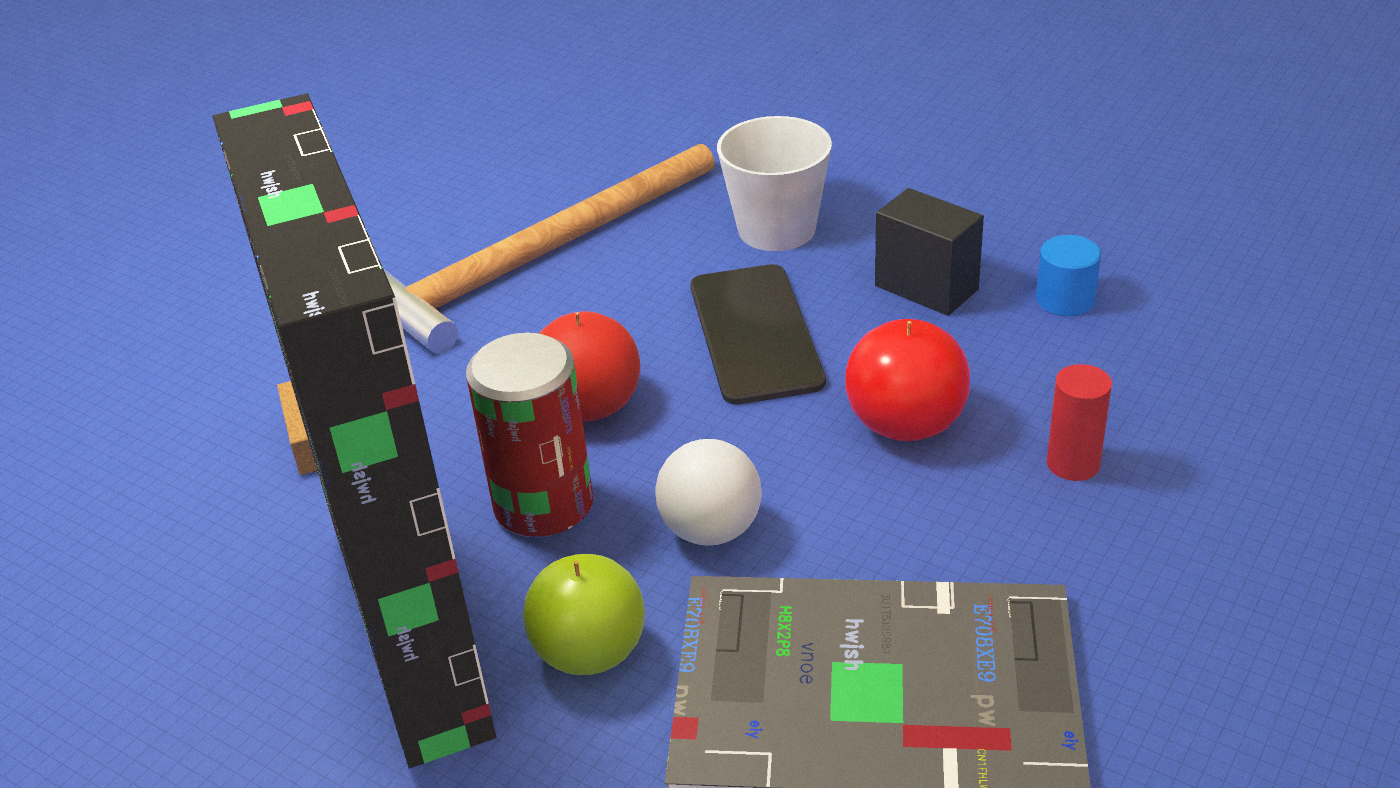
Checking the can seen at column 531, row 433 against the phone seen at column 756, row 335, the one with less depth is the can.
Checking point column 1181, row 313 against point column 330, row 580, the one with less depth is point column 330, row 580.
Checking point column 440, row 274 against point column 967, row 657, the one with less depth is point column 967, row 657.
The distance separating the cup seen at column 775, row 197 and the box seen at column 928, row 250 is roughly 13.3 cm.
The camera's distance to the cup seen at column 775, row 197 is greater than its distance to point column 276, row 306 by 51.2 cm.
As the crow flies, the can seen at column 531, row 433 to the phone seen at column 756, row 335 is 25.4 cm.
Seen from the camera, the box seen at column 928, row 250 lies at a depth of 112.0 cm.
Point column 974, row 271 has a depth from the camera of 114.8 cm.
